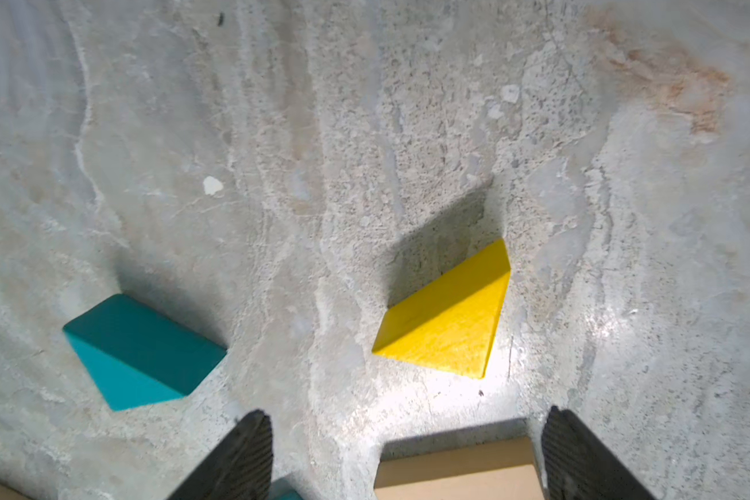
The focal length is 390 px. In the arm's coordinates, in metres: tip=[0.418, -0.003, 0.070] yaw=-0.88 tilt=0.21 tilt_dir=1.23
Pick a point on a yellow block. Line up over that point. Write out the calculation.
Yellow block: at (439, 328)
Where the gripper would land: (420, 351)
Offset right in the picture ≈ 0.005 m
Offset up in the picture ≈ 0.010 m
Picture right, in the arm's axes = (cos(yaw), sin(yaw)) = (cos(-0.88), sin(-0.88)) = (0.637, -0.771)
Picture up, in the arm's axes = (-sin(yaw), cos(yaw)) = (0.771, 0.637)
Move = offset right × picture right + offset up × picture up = 0.005 × (0.637, -0.771) + 0.010 × (0.771, 0.637) = (0.011, 0.003) m
Goal = tip + move = (0.418, -0.003) + (0.011, 0.003) = (0.429, 0.000) m
Distance to move = √(0.011² + 0.003²) = 0.011 m
Lined up before the move (within 0.02 m)? 0.011 < 0.02, so yes
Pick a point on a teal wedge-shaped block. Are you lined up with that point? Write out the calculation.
Teal wedge-shaped block: at (148, 359)
Where the gripper would land: (420, 351)
Offset right in the picture ≈ -0.115 m
Offset up in the picture ≈ -0.018 m
Picture right, in the arm's axes = (cos(yaw), sin(yaw)) = (cos(-0.88), sin(-0.88)) = (0.637, -0.771)
Picture up, in the arm's axes = (-sin(yaw), cos(yaw)) = (0.771, 0.637)
Move = offset right × picture right + offset up × picture up = -0.115 × (0.637, -0.771) + (-0.018) × (0.771, 0.637) = (-0.087, 0.077) m
Goal = tip + move = (0.418, -0.003) + (-0.087, 0.077) = (0.331, 0.074) m
Distance to move = √((-0.087)² + 0.077²) = 0.116 m
Lined up (within 0.02 m)? 0.116 ≥ 0.02, so no
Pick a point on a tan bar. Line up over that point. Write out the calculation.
Tan bar: at (477, 481)
Where the gripper would land: (420, 351)
Offset right in the picture ≈ 0.025 m
Offset up in the picture ≈ -0.074 m
Picture right, in the arm's axes = (cos(yaw), sin(yaw)) = (cos(-0.88), sin(-0.88)) = (0.637, -0.771)
Picture up, in the arm's axes = (-sin(yaw), cos(yaw)) = (0.771, 0.637)
Move = offset right × picture right + offset up × picture up = 0.025 × (0.637, -0.771) + (-0.074) × (0.771, 0.637) = (-0.041, -0.066) m
Goal = tip + move = (0.418, -0.003) + (-0.041, -0.066) = (0.377, -0.069) m
Distance to move = √((-0.041)² + (-0.066)²) = 0.078 m
Lined up before the move (within 0.02 m)? 0.078 ≥ 0.02, so no
